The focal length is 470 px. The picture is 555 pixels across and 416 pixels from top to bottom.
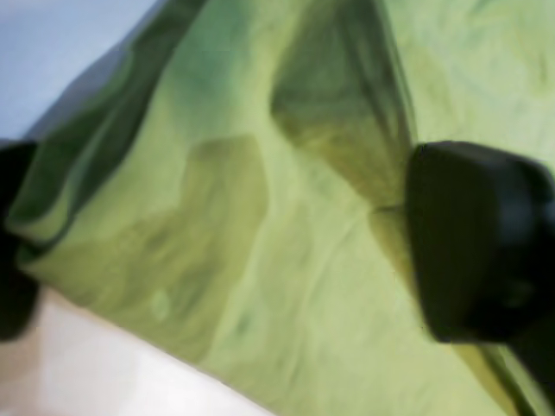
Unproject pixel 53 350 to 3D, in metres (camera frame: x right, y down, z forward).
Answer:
(-0.054, 0.035, 0.110)

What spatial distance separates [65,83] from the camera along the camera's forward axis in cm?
9.8

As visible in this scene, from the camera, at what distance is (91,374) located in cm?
11.7

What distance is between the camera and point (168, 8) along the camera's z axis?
110mm

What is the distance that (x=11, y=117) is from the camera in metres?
0.09

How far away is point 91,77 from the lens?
3.93 inches

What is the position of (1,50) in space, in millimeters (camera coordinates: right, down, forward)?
(-57, -33, 92)

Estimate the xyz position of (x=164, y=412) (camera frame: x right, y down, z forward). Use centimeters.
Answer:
(-3.2, 5.8, 13.2)

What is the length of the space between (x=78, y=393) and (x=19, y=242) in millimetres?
53

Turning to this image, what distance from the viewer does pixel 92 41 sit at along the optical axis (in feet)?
0.33

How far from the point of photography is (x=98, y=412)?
12.0 centimetres

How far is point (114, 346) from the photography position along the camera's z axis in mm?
116

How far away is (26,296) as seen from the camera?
0.09 m

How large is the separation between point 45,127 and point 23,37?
2.0 cm
